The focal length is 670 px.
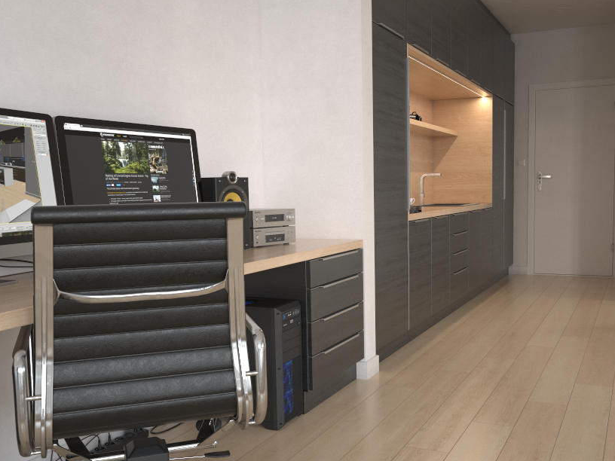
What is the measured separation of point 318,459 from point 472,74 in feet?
13.4

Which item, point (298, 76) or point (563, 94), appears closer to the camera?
point (298, 76)

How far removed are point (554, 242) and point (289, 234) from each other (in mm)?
5008

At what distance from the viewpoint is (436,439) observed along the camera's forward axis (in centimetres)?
266

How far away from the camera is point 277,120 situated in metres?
3.68

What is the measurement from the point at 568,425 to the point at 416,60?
2.69m

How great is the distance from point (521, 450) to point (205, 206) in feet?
5.64

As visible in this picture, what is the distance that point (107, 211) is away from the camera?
1.45 meters

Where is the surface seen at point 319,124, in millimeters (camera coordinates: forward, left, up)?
(3568, -67, 562)

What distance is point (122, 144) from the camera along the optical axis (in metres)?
2.56

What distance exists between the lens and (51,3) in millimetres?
2430

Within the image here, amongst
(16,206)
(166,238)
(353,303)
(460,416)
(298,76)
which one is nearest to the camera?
(166,238)

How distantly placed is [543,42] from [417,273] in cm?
422

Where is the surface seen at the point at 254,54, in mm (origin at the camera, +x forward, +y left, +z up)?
(3653, 286, 949)

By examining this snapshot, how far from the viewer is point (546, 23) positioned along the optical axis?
6.99m

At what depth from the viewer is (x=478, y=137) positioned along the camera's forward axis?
21.3 ft

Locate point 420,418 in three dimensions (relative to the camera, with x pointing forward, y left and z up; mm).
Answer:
(2911, -501, -830)

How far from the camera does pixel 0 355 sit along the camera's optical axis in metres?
2.24

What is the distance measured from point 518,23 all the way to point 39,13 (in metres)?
5.74

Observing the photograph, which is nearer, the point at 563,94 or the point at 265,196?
the point at 265,196

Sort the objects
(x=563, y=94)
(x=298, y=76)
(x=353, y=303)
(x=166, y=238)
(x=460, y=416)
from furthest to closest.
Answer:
(x=563, y=94) → (x=298, y=76) → (x=353, y=303) → (x=460, y=416) → (x=166, y=238)

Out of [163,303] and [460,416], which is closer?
[163,303]

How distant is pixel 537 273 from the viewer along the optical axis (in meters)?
7.50
